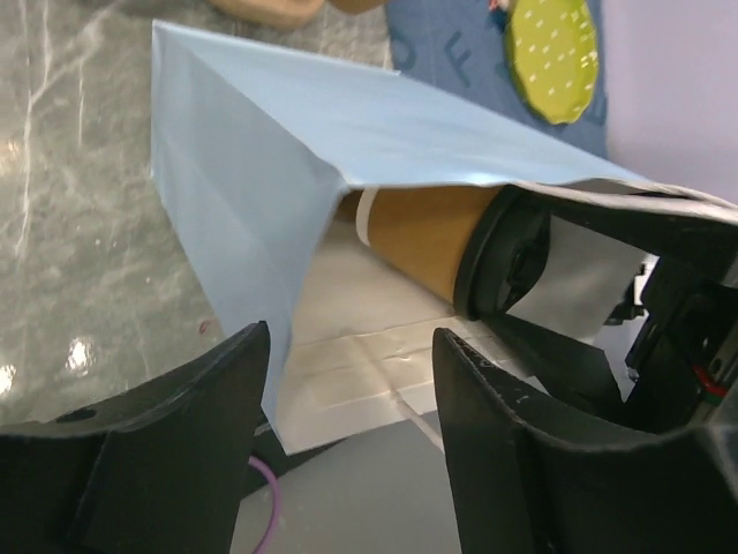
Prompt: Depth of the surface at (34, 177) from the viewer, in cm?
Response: About 30.7 cm

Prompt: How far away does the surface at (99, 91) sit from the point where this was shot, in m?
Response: About 0.325 m

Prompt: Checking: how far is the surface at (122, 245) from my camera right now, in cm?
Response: About 34.2 cm

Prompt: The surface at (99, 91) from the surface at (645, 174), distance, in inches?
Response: About 30.8 in

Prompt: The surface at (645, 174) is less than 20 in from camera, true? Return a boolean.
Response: False

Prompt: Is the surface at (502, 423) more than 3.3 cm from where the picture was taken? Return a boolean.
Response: True

